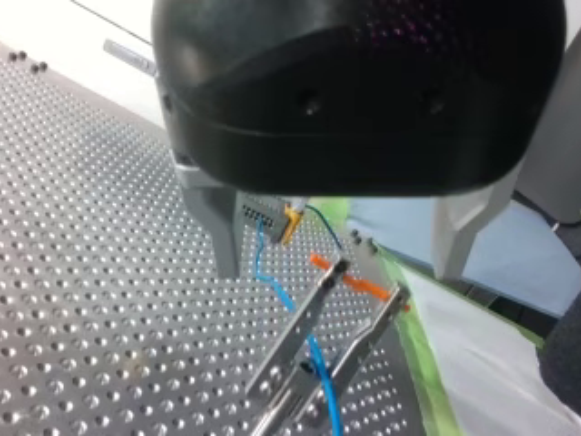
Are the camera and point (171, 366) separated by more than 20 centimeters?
Yes.

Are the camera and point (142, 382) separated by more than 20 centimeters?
Yes.

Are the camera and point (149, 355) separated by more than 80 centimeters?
No.

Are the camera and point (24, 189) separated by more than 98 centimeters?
No.

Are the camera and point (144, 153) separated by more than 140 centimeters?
No.

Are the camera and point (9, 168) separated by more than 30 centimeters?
Yes.

